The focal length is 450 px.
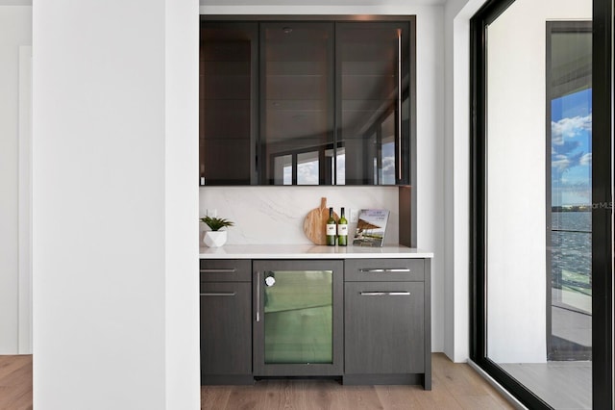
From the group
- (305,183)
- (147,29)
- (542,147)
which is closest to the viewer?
(147,29)

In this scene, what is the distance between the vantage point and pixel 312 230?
3.47 metres

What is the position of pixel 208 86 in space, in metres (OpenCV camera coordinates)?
(-0.71, -0.85, 3.21)

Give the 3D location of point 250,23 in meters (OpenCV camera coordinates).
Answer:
(-0.41, -1.31, 3.25)

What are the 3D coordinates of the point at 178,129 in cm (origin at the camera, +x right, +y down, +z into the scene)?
(-41, -24, 141)

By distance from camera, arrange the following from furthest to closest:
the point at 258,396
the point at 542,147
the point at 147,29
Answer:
the point at 258,396 > the point at 542,147 > the point at 147,29

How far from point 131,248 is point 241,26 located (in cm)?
244

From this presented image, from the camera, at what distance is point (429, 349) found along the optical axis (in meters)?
2.81

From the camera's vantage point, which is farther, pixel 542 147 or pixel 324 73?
pixel 324 73

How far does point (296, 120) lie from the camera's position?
10.6ft

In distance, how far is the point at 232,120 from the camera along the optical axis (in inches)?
127

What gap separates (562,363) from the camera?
216cm

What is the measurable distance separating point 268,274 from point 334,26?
1.84 meters

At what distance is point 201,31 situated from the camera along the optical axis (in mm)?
3256

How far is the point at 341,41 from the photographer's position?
3236 millimetres

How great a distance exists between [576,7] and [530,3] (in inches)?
17.4

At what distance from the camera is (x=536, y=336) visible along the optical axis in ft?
7.82

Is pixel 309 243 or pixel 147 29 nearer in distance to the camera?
pixel 147 29

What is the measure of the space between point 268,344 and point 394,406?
33.0 inches

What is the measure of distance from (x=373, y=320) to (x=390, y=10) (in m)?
2.24

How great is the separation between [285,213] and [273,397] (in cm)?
136

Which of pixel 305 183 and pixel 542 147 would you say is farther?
pixel 305 183

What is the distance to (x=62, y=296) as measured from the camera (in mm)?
1257
